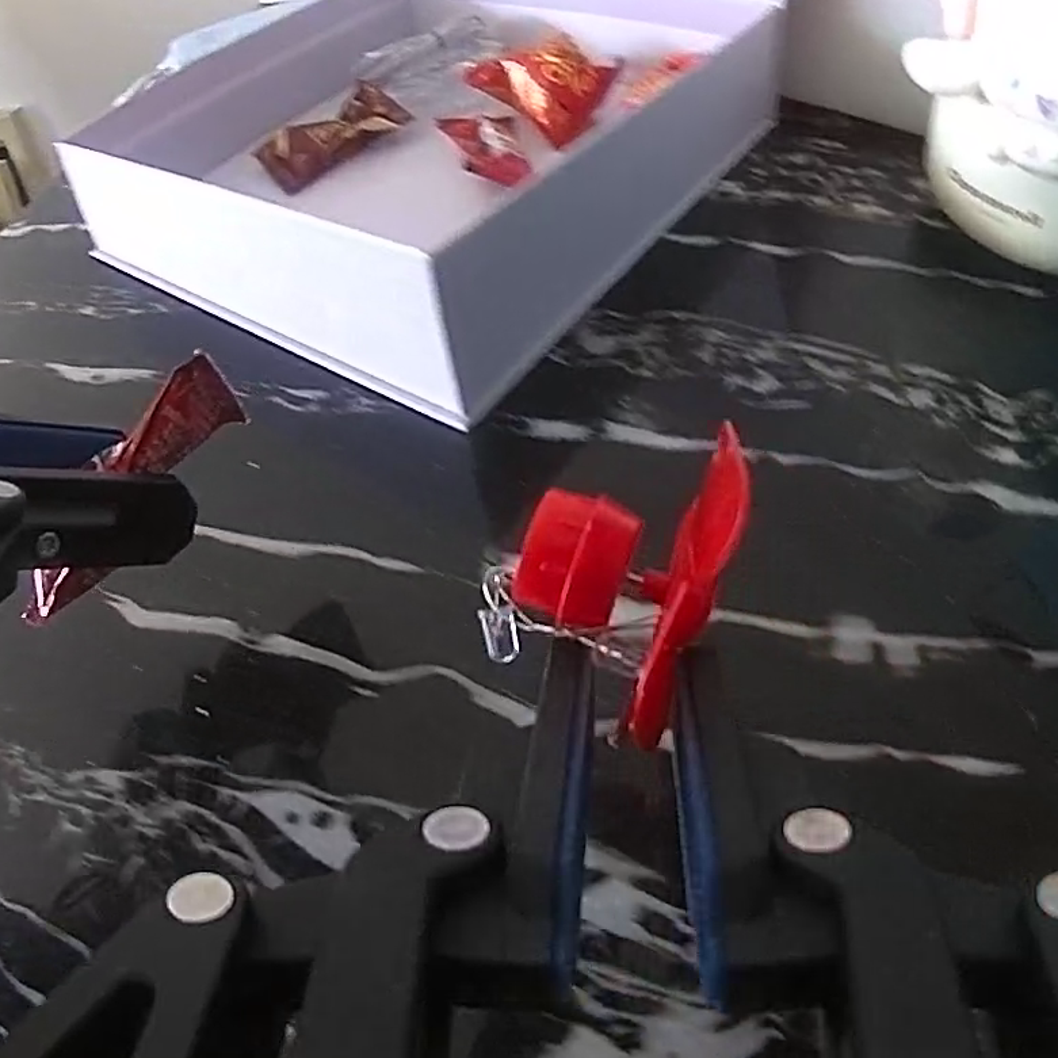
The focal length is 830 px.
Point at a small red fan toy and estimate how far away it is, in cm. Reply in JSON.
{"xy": [575, 570], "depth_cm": 10.9}
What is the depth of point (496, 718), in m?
0.176
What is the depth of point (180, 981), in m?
0.050
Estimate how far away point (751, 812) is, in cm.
7.8
